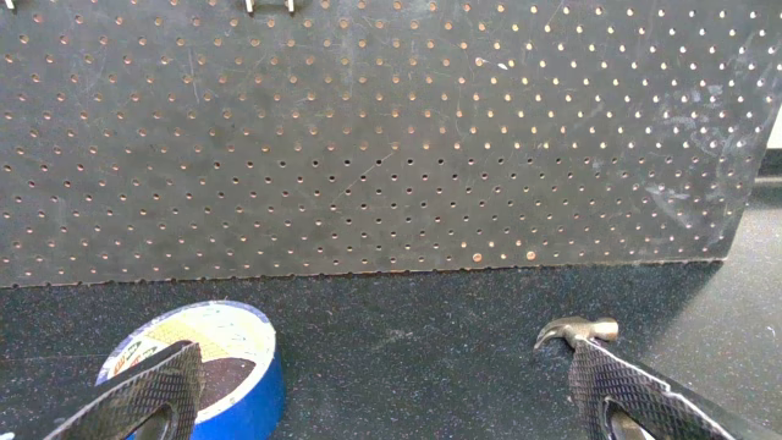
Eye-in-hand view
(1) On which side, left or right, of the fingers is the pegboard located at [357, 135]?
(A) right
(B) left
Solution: (B)
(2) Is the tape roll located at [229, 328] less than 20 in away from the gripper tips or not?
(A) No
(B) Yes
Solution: (B)
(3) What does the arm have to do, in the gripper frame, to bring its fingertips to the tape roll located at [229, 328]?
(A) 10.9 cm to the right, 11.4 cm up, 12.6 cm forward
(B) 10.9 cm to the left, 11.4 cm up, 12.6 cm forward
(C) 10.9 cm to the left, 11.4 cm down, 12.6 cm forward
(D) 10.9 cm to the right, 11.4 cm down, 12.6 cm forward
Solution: (C)
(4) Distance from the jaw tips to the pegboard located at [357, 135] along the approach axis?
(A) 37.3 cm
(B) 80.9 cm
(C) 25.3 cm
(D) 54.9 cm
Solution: (C)
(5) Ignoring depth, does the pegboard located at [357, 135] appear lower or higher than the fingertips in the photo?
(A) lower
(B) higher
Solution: (B)
